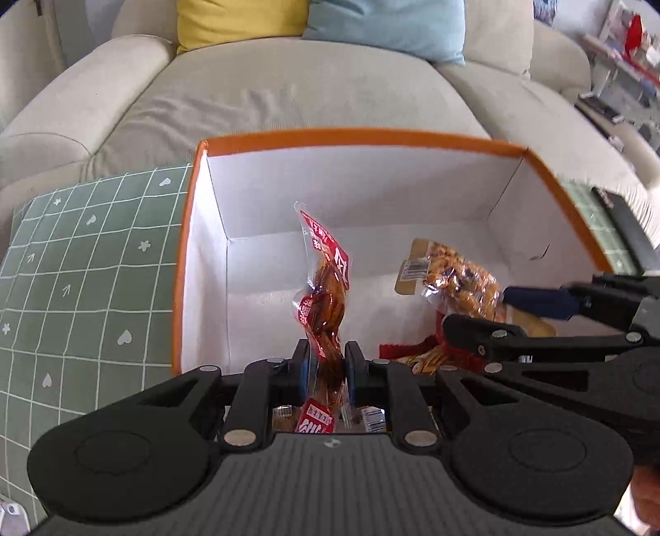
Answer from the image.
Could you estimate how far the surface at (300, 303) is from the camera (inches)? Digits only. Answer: 5.5
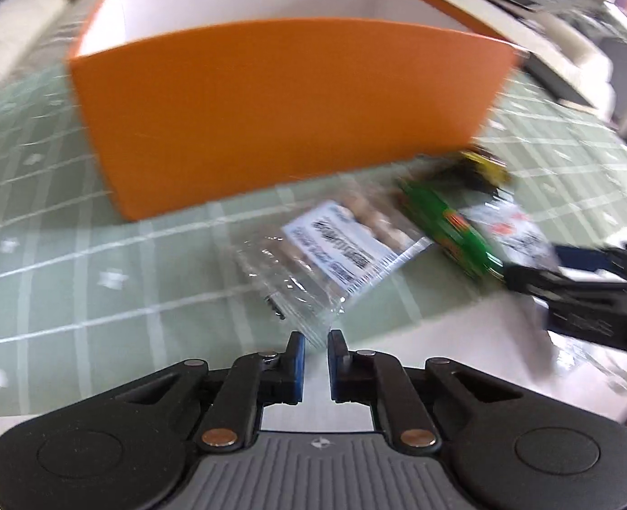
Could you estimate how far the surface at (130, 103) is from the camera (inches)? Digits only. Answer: 5.0
